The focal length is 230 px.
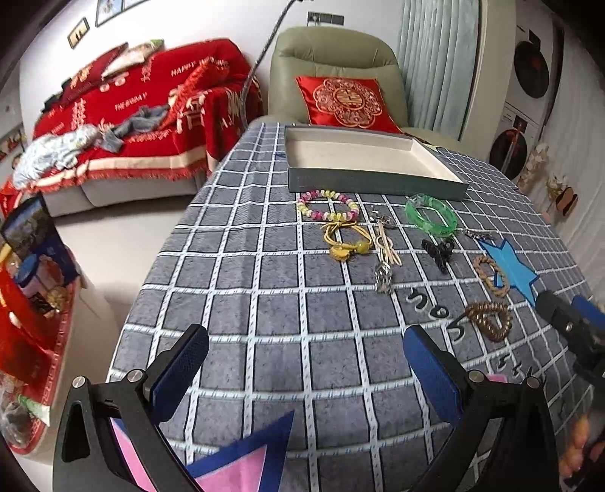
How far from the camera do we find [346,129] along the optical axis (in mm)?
422

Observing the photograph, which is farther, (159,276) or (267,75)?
(267,75)

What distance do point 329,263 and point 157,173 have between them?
1.02m

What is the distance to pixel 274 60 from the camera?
0.89m

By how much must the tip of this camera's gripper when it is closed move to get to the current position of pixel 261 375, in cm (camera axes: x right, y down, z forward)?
(-2.9, 4.4, 1.1)

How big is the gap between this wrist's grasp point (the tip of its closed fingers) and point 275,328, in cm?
4.6

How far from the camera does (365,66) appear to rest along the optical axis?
3.048 feet

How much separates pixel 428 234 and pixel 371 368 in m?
0.18

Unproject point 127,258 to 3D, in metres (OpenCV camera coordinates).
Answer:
(-0.872, -0.003, 0.908)

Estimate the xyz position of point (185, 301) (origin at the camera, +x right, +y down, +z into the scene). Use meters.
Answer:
(-0.101, 0.036, 0.176)

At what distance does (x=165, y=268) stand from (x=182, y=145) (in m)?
0.81

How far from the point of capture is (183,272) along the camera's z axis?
0.646ft

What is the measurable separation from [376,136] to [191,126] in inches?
28.31

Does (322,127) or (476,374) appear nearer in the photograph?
(476,374)

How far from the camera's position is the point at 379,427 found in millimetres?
116

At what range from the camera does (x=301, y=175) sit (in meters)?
0.27

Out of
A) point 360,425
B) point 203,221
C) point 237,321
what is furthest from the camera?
point 203,221

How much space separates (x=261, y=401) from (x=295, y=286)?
9.7 centimetres

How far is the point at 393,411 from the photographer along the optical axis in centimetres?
12.3

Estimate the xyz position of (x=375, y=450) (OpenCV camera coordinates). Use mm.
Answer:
(44, 120, 105)

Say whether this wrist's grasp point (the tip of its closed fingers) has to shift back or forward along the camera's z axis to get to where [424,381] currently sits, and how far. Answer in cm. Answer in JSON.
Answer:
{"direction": "back", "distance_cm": 5.2}

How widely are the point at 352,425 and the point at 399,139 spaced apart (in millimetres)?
514

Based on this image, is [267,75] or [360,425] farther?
[267,75]

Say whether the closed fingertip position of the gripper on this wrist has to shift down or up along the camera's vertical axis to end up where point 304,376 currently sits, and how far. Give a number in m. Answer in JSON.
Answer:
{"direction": "down", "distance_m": 0.044}

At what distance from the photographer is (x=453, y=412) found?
2.10 inches

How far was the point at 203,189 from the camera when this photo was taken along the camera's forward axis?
29.0 centimetres

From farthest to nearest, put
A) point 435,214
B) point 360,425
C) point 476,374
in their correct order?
point 435,214 > point 360,425 > point 476,374
